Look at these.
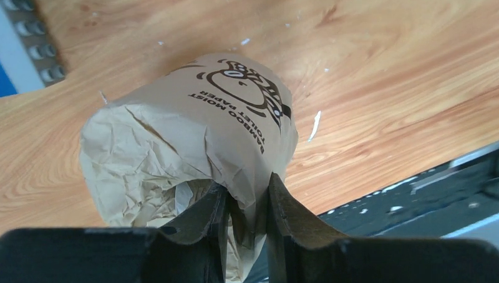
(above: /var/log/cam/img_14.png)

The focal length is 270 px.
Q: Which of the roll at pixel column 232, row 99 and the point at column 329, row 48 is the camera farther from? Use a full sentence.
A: Looking at the roll at pixel column 232, row 99 and the point at column 329, row 48, the one further back is the point at column 329, row 48.
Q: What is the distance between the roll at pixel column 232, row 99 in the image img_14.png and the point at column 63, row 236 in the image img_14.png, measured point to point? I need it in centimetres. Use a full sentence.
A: From the roll at pixel column 232, row 99 in the image img_14.png to the point at column 63, row 236 in the image img_14.png it is 9.3 centimetres.
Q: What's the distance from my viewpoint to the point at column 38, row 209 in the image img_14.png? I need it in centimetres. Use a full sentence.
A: As far as I can tell, the point at column 38, row 209 in the image img_14.png is 26.6 centimetres from the camera.
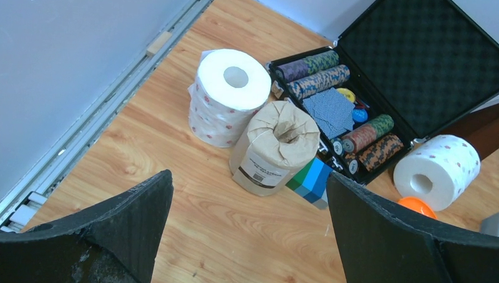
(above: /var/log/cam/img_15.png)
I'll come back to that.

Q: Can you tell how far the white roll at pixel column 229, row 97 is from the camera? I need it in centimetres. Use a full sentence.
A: The distance from the camera to the white roll at pixel column 229, row 97 is 36.7 centimetres.
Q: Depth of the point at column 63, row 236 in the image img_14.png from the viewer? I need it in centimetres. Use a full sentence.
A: The point at column 63, row 236 in the image img_14.png is at a depth of 3.4 centimetres.
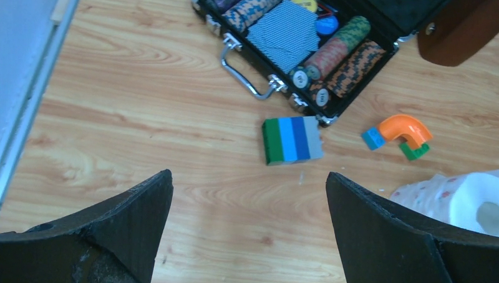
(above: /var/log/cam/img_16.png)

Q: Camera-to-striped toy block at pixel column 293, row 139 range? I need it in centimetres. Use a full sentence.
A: Seen from the camera, the striped toy block at pixel column 293, row 139 lies at a depth of 38.6 centimetres.
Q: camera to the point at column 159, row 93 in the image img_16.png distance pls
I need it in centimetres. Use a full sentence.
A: As far as I can tell, the point at column 159, row 93 in the image img_16.png is 40.9 centimetres from the camera.
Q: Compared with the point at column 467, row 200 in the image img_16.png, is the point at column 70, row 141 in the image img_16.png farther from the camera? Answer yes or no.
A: Yes
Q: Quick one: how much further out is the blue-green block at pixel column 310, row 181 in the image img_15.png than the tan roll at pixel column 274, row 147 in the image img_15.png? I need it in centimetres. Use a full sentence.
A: The offset in depth of the blue-green block at pixel column 310, row 181 in the image img_15.png relative to the tan roll at pixel column 274, row 147 in the image img_15.png is 9.3 centimetres.
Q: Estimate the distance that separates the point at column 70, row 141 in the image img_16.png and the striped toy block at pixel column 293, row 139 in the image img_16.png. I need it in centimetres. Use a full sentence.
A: The direct distance between the point at column 70, row 141 in the image img_16.png and the striped toy block at pixel column 293, row 139 in the image img_16.png works out to 31.1 centimetres.
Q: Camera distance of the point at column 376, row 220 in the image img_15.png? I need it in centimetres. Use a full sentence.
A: The distance from the camera to the point at column 376, row 220 in the image img_15.png comes out to 9.1 centimetres.
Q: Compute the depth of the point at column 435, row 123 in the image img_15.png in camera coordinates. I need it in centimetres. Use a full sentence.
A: Seen from the camera, the point at column 435, row 123 in the image img_15.png lies at a depth of 55.2 centimetres.
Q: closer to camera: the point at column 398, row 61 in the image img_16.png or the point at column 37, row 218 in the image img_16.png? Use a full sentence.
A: Between the point at column 398, row 61 in the image img_16.png and the point at column 37, row 218 in the image img_16.png, the one more in the foreground is the point at column 37, row 218 in the image img_16.png.
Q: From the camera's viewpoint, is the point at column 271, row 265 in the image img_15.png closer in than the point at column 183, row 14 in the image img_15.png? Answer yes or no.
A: Yes
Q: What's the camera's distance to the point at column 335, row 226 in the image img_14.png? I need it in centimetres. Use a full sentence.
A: The camera sees the point at column 335, row 226 in the image img_14.png at a depth of 33.0 centimetres.
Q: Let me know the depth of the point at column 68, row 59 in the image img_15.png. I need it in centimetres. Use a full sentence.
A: Measured from the camera, the point at column 68, row 59 in the image img_15.png is 36.8 centimetres away.
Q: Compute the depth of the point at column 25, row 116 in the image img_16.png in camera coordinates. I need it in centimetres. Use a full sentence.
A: Seen from the camera, the point at column 25, row 116 in the image img_16.png lies at a depth of 40.3 centimetres.
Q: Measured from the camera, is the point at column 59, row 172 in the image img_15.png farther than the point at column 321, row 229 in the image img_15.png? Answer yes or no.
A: No
